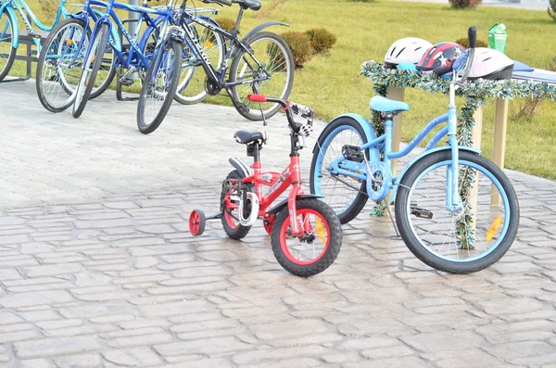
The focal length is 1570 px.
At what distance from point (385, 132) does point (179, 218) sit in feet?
6.08

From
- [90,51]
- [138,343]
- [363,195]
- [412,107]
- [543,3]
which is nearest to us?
[138,343]

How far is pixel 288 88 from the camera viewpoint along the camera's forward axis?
17206mm

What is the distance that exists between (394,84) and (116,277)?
2.67 meters

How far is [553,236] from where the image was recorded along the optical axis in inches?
402

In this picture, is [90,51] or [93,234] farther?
[90,51]

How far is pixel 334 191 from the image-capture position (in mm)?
10742

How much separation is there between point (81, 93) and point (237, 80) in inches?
65.1

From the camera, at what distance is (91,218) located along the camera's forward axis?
10.6 meters

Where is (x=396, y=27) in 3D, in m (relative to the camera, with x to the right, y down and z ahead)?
(2.78, -3.68, 36.90)

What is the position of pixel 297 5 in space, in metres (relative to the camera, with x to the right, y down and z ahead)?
(0.57, -5.10, 44.72)

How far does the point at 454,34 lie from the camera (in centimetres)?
3472

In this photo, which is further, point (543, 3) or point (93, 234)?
point (543, 3)

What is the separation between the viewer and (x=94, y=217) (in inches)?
418

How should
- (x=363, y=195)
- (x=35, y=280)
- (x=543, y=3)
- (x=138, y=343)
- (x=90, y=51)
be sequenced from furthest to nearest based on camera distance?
(x=543, y=3)
(x=90, y=51)
(x=363, y=195)
(x=35, y=280)
(x=138, y=343)

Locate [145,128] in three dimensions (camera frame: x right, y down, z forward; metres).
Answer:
(-1.28, -0.54, 15.20)

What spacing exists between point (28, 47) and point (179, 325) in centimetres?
1291

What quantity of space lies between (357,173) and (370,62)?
3.88ft

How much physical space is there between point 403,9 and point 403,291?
35790mm

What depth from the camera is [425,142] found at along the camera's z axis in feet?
50.9

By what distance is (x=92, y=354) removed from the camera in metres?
6.88

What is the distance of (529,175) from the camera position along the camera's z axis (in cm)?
1324

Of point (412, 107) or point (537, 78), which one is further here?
point (412, 107)
